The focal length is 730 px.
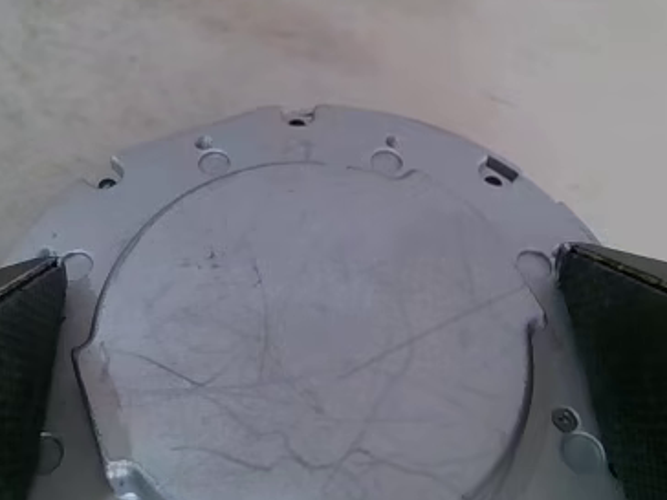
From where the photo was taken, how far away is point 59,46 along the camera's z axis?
0.17 meters

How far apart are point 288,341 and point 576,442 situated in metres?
0.04

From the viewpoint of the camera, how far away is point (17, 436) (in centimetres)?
7.6

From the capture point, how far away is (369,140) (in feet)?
0.38

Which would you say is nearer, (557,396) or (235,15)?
(557,396)

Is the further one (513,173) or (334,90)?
(334,90)

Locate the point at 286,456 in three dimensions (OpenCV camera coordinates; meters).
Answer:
(-0.006, 0.024, 0.084)

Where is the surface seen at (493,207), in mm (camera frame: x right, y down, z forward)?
(24, -6, 112)

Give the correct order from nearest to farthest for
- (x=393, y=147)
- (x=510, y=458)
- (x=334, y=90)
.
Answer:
1. (x=510, y=458)
2. (x=393, y=147)
3. (x=334, y=90)

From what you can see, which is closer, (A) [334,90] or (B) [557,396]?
(B) [557,396]

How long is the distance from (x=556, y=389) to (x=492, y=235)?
0.02m

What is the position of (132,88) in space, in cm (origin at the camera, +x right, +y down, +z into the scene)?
(-4.7, -3.8, 16.5)

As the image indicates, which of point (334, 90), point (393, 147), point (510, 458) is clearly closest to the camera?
point (510, 458)

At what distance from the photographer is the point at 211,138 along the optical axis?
11.3 centimetres

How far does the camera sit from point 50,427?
8.4cm

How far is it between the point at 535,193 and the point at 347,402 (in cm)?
4.8

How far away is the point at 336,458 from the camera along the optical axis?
8.5 centimetres

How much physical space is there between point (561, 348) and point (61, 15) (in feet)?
0.46

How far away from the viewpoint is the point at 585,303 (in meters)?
0.10

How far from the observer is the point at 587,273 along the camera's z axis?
97mm

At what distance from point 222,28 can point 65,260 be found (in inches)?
4.02

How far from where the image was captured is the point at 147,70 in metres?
0.17

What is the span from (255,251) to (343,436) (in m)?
0.03
